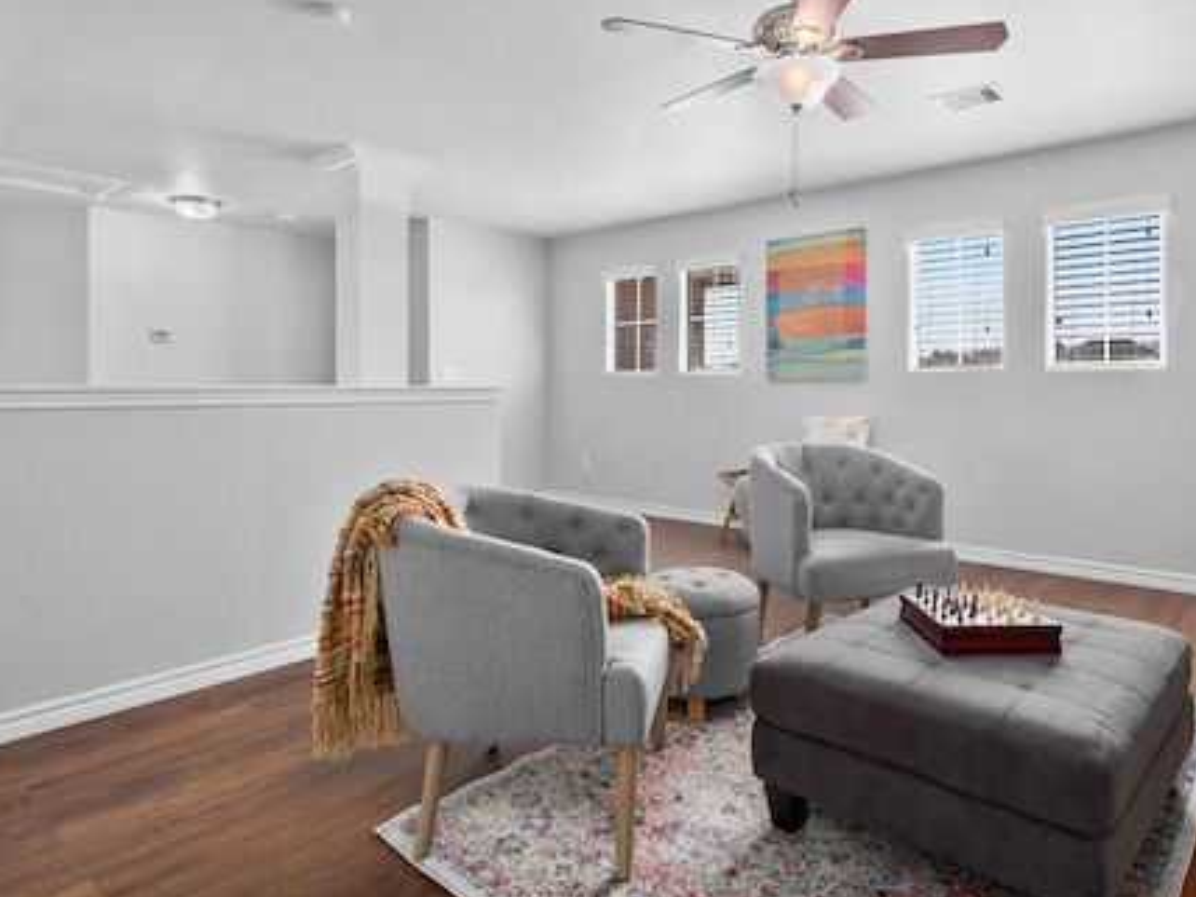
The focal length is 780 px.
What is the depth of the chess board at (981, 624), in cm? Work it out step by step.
Opposite edges: (900, 620), (1057, 620)
True size ≈ 38.3 cm
Apparent size = 1057 − 900 = 157 px
Distance from the camera = focal length × true size / apparent size = 780 × 38.3 / 157 = 190.3 cm
